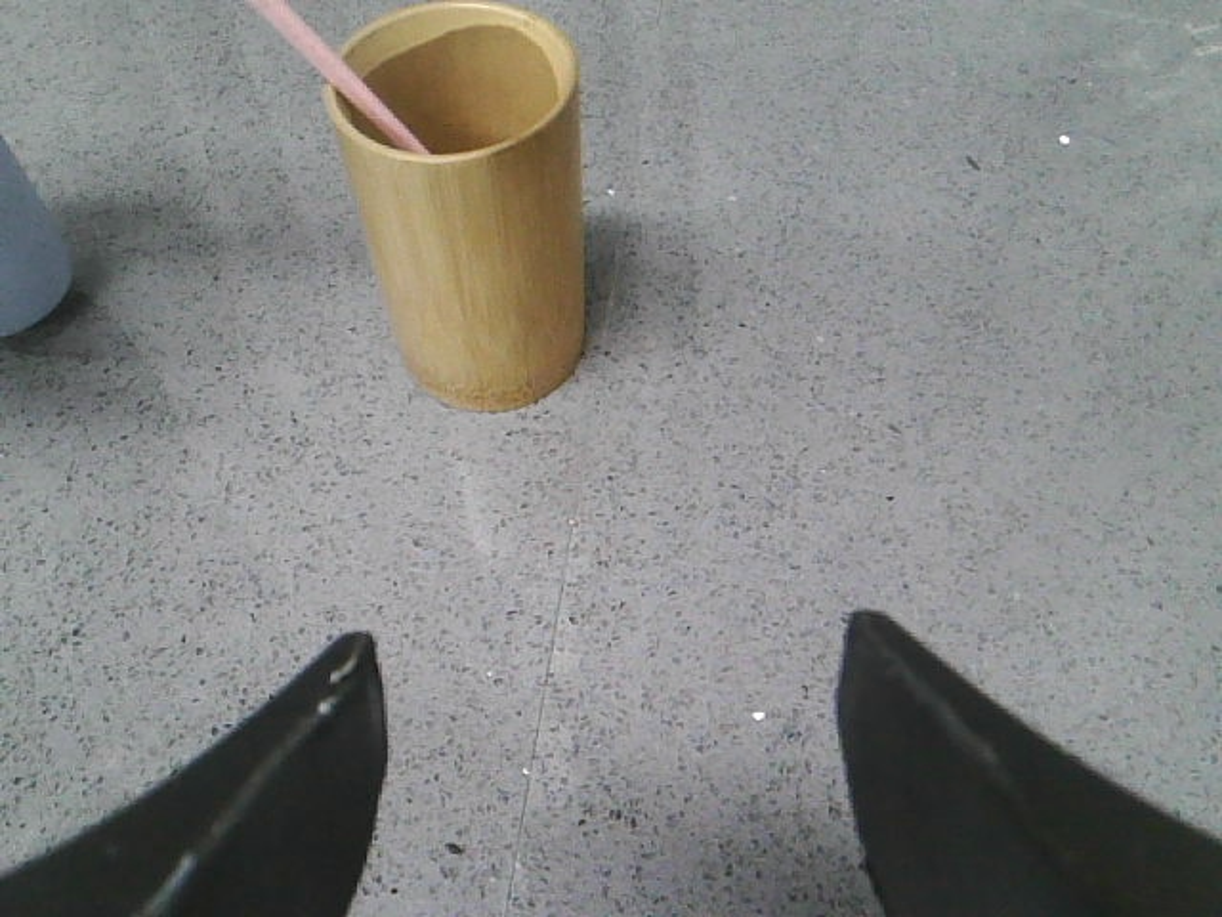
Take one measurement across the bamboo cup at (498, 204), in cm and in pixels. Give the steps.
Actual span ≈ 7.4 cm
Edge pixels: (361, 208), (580, 202)
Apparent span = sqrt((580 - 361)^2 + (208 - 202)^2) = 219 px
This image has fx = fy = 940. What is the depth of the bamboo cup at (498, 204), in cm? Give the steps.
Distance from the camera = focal length * actual span / apparent span = 940 * 7.4 / 219 = 31.8 cm
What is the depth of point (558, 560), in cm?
34.6
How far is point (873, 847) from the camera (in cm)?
10.4
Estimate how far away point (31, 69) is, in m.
0.505
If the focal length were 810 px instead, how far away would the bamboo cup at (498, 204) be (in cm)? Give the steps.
Distance from the camera = focal length * actual span / apparent span = 810 * 7.4 / 219 = 27.4 cm
